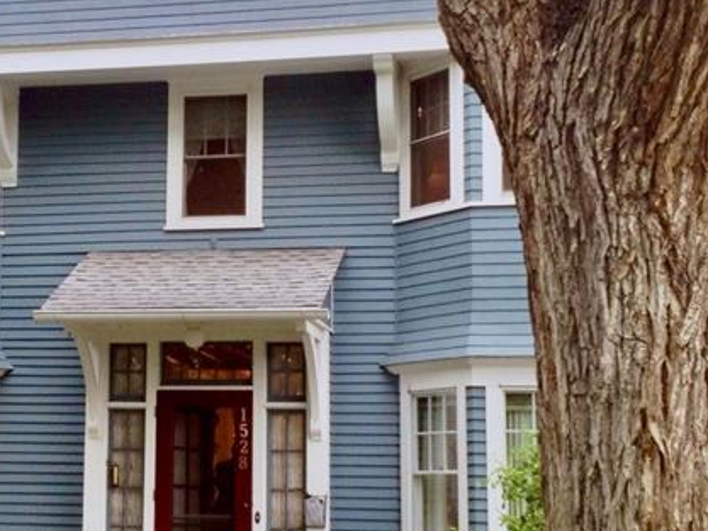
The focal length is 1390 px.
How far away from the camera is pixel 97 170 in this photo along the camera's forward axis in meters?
15.6

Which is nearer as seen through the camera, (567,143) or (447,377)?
(567,143)

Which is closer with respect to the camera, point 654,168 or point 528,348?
point 654,168

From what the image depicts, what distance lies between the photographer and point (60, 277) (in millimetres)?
15411

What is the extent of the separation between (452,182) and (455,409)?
2.35 m

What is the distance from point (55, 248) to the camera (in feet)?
50.9

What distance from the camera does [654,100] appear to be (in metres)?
4.10

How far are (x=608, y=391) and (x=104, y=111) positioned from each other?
1233 cm

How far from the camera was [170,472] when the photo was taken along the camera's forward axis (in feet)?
48.9

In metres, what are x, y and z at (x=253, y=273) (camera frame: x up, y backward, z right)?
(-0.09, -14.56, -1.05)

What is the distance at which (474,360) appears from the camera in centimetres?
1399

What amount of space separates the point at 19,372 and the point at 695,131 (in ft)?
40.1

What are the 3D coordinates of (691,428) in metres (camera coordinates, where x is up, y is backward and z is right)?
(-0.46, -4.02, 0.93)

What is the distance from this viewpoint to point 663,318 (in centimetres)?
407

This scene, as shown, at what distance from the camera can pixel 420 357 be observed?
47.5ft

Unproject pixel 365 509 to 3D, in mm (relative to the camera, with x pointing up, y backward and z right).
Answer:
(-2554, -14601, 115)

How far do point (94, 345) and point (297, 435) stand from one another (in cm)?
238

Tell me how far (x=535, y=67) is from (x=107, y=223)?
458 inches

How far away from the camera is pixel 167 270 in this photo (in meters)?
14.8

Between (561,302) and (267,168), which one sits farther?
(267,168)

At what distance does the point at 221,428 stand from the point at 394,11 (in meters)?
4.80
